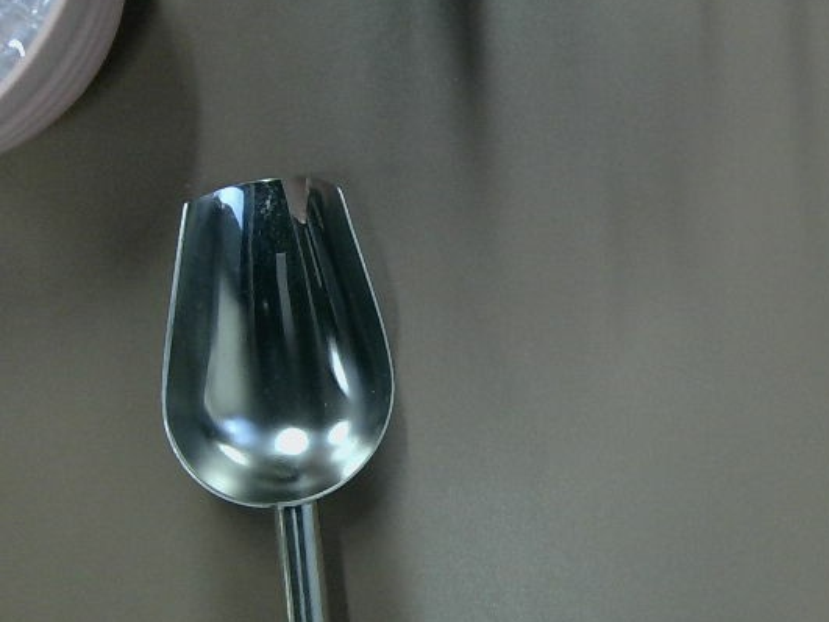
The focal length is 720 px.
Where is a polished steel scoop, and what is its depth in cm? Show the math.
Pixel: (278, 364)
Edge pixels: (177, 453), (372, 453)
Apparent size = 372 − 177 = 195 px
Real size ≈ 8.2 cm
Distance = focal length × real size / apparent size = 720 × 8.2 / 195 = 30.3 cm
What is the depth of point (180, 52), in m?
0.34
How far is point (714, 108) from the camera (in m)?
0.35
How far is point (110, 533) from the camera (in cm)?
34.7
